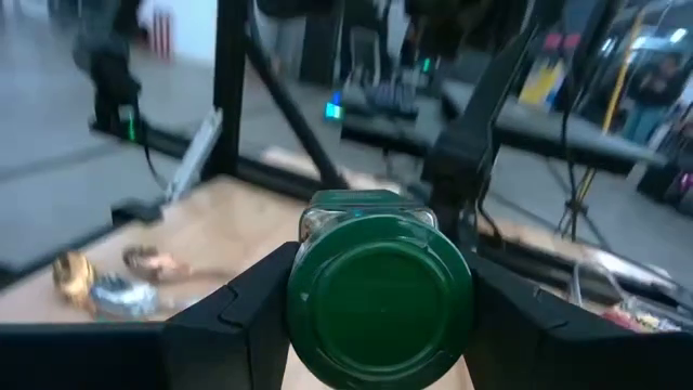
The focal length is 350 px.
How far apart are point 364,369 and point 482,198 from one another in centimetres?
46.2

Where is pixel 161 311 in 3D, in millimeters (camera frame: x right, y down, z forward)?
(-165, 106, 319)

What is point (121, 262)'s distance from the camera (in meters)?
0.373

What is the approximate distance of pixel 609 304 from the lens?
0.476 meters

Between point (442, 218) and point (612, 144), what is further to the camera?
point (612, 144)

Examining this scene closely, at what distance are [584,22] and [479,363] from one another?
0.857 metres

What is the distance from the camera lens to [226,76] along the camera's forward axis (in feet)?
1.607

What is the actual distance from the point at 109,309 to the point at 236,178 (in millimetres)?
289

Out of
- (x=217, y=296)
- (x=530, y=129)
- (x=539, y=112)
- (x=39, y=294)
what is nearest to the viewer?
(x=217, y=296)

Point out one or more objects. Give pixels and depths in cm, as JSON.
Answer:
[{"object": "lid", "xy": [378, 294], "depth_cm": 8.0}]

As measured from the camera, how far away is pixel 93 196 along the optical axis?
5.883 feet

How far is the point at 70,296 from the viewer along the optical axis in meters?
0.315

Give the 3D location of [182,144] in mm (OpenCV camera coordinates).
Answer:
(-270, -85, 590)

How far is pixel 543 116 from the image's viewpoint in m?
0.919

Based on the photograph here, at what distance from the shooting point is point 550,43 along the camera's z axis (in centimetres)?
79.7

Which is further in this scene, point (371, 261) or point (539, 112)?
point (539, 112)

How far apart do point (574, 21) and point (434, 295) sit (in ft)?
2.865

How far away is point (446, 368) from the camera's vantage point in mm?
83
